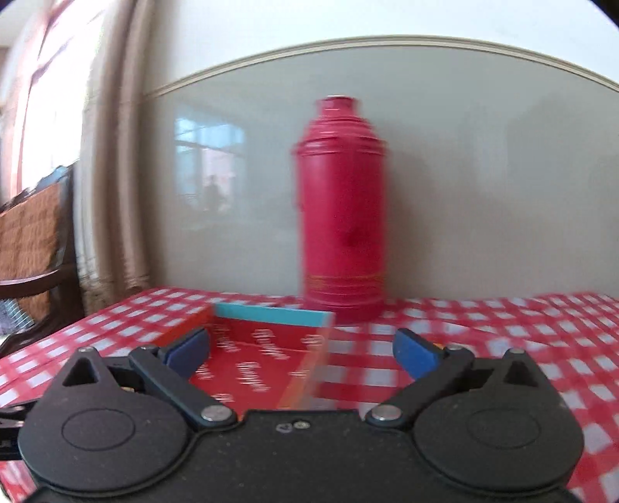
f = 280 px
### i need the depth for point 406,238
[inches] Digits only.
21

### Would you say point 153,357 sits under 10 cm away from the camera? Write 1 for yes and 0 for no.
1

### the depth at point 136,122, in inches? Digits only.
24

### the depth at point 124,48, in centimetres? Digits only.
54

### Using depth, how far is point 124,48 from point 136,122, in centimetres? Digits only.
26

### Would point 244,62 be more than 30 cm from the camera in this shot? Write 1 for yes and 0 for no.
1

